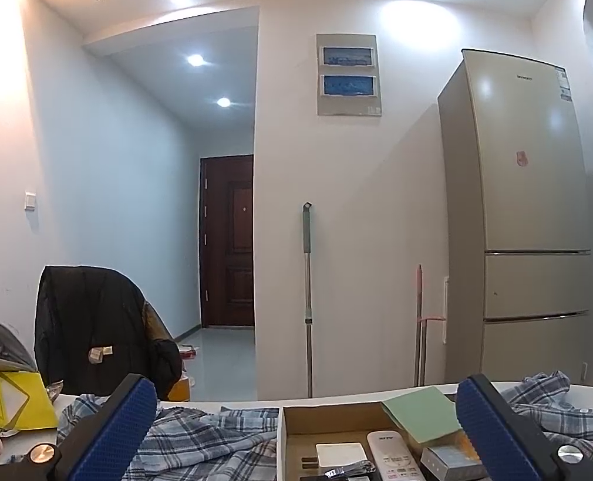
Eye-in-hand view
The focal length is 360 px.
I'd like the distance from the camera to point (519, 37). 5.5 ft.
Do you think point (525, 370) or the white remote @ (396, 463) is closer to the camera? The white remote @ (396, 463).
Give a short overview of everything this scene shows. An indoor room has pale walls, a tall refrigerator on the right and a hallway leading to a dark reddish-brown door. In the foreground, an open box of small items sits near plaid fabric, with a blue gripper pad on either side. A chair draped with a dark garment stands on the left.
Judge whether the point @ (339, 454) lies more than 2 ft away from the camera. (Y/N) N.
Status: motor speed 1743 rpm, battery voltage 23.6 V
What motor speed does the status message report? The reported motor speed is 1743 rpm.
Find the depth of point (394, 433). 1.2 ft.
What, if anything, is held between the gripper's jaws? Nothing
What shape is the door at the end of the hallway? The door is a tall rectangle.
